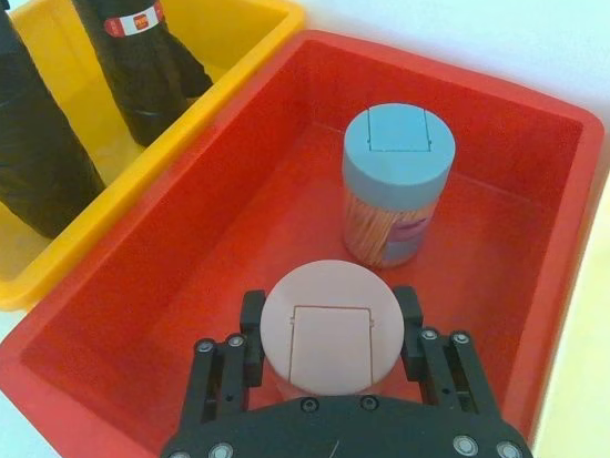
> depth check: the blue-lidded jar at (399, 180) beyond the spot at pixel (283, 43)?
no
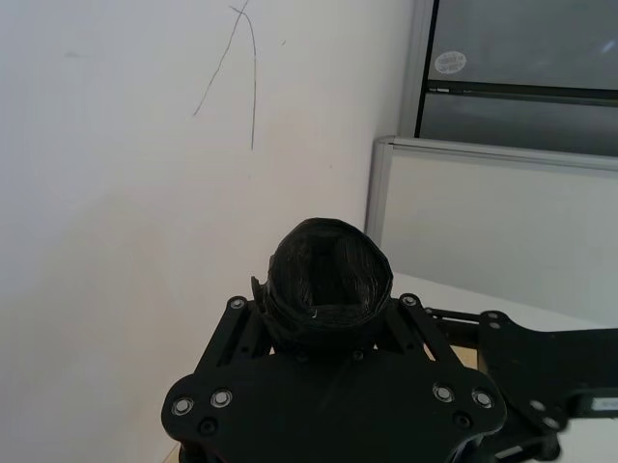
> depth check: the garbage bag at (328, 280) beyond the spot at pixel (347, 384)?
yes
